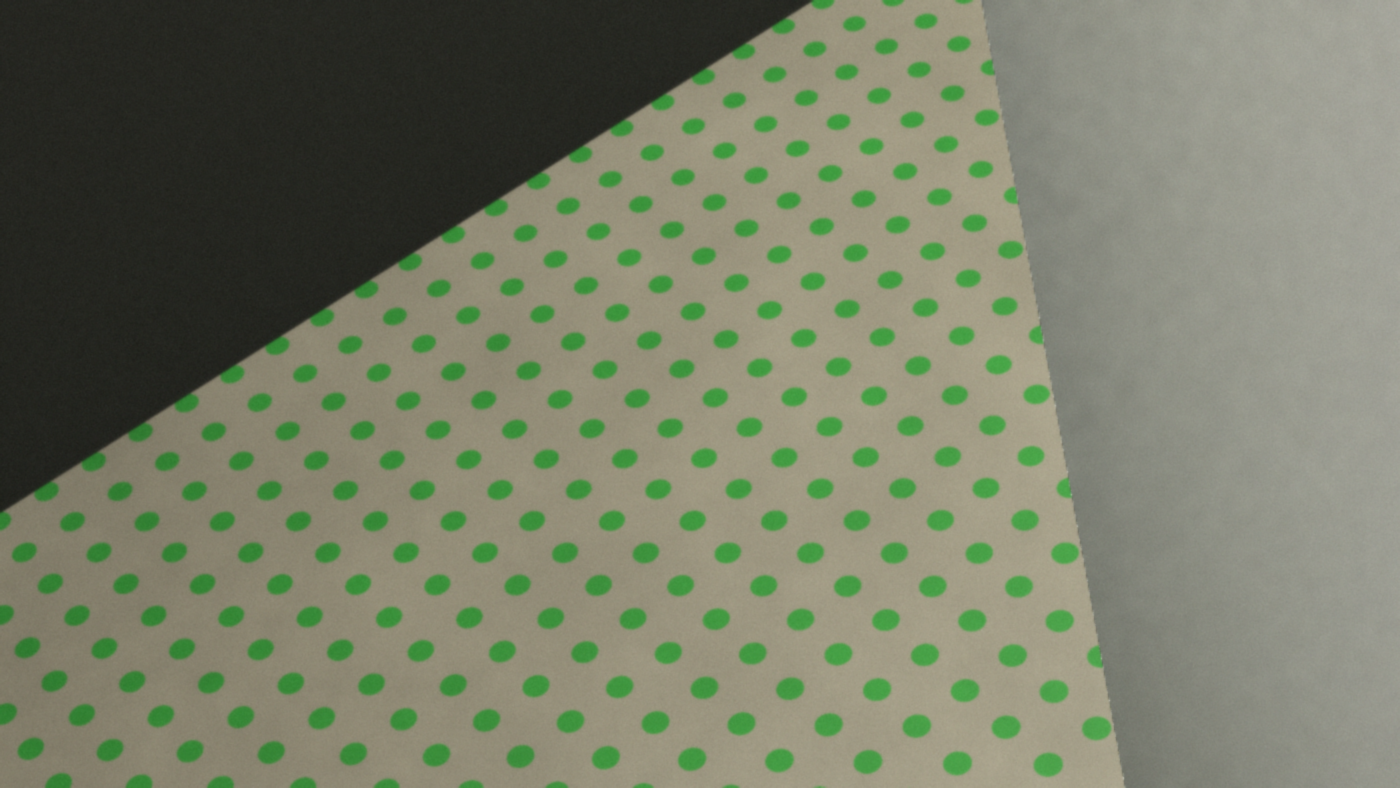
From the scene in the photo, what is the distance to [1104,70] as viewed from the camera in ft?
0.90

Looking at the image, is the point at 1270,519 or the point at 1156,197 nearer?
the point at 1156,197

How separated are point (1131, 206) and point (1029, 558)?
2.224ft

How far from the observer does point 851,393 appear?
3.329 feet

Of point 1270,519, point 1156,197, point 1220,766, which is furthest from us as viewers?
point 1220,766

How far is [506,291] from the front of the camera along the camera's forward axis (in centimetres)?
107.5

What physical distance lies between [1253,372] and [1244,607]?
1.30 inches

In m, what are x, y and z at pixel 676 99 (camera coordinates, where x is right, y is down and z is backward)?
(-0.009, -0.108, -1.129)

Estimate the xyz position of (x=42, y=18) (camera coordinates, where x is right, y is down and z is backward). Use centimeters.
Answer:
(-20.2, -11.5, -94.8)

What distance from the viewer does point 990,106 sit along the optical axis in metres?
1.10

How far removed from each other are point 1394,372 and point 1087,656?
2.107ft

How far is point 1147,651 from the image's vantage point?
13.02 inches

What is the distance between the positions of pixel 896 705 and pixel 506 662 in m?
0.12

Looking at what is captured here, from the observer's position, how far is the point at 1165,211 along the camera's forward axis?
0.28 meters

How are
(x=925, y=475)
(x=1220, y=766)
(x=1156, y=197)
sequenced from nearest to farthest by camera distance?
(x=1156, y=197)
(x=1220, y=766)
(x=925, y=475)

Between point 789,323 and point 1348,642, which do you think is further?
point 789,323

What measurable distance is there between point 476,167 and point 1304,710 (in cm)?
79.2

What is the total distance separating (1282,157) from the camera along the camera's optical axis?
273mm

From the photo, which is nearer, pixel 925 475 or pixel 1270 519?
pixel 1270 519

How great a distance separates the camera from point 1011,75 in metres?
0.29

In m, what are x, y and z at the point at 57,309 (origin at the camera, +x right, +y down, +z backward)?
(-0.210, -0.028, -1.012)

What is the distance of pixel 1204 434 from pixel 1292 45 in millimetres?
49

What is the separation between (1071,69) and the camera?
27.6cm
